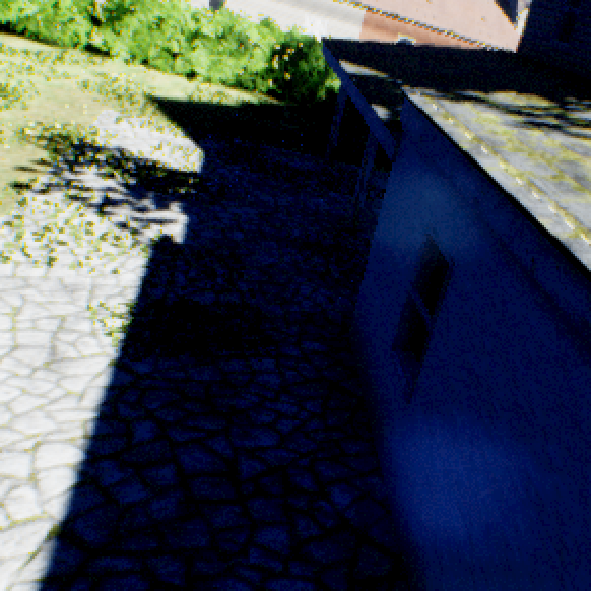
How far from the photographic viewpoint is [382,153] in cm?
2074

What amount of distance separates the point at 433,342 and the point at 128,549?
9.96ft

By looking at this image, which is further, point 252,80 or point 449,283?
point 252,80

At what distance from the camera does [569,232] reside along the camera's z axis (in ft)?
11.9

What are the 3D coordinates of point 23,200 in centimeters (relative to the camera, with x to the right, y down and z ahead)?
(-406, -145, 1147)

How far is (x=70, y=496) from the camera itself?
595cm

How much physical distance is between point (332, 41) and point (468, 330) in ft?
42.9

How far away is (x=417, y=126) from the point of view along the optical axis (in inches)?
285

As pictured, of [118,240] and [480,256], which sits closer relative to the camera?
[480,256]

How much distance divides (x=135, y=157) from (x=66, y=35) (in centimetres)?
1027

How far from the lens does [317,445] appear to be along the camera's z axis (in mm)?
7042

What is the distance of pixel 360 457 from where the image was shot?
696cm

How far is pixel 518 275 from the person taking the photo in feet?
14.1

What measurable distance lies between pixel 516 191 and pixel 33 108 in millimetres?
14311

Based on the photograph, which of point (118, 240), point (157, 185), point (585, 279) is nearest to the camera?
point (585, 279)

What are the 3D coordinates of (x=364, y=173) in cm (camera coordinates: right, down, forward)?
(145, -236, 1284)

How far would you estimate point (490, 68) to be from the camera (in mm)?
13950

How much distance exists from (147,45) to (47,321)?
16595 mm

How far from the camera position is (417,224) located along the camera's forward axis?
6.88 m

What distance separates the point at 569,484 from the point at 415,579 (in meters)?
2.55

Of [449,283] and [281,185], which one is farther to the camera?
[281,185]

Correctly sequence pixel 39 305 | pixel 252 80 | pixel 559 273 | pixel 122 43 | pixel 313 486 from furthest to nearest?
pixel 252 80 → pixel 122 43 → pixel 39 305 → pixel 313 486 → pixel 559 273

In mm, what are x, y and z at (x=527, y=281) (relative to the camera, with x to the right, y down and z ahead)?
(1568, -97, 4163)
